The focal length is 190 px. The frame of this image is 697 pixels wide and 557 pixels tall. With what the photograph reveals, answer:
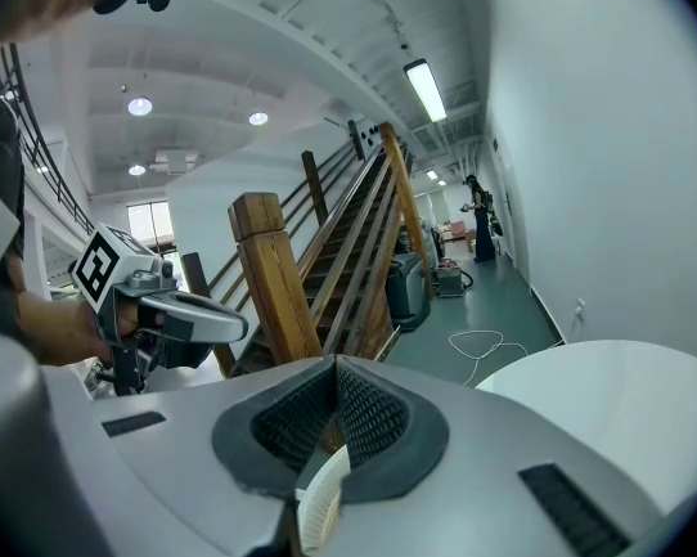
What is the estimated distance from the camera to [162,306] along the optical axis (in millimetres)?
137

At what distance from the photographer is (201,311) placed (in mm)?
155

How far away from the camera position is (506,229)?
2.85 meters

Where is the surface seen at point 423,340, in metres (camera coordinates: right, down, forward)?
(0.688, 0.570, 1.698)

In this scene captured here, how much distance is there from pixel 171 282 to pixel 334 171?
4.00 m

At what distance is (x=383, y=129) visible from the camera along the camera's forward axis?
2.01 metres

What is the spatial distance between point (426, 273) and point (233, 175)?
258.0 centimetres

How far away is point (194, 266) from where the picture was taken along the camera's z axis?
148.1 centimetres

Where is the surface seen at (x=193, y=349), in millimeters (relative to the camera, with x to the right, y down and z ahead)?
(-171, 82, 175)

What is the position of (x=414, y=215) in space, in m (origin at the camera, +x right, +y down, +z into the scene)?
(0.816, -0.762, 2.241)

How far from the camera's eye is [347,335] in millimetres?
1346

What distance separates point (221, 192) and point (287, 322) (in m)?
1.93

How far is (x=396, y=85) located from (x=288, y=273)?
2.41 meters

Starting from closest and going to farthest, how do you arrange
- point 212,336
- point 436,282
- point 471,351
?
point 212,336 → point 471,351 → point 436,282

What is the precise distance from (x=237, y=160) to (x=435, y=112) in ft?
7.99

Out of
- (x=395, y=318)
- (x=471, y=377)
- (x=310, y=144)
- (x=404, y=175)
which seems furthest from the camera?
(x=310, y=144)

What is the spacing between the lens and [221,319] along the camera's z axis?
0.16 metres

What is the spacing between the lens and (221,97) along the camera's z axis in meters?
2.78

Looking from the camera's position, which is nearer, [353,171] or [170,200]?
[170,200]

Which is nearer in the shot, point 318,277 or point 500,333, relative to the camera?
point 500,333

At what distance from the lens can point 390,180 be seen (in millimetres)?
1944

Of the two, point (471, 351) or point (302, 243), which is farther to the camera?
point (302, 243)

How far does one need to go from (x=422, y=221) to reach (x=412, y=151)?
1.67 meters
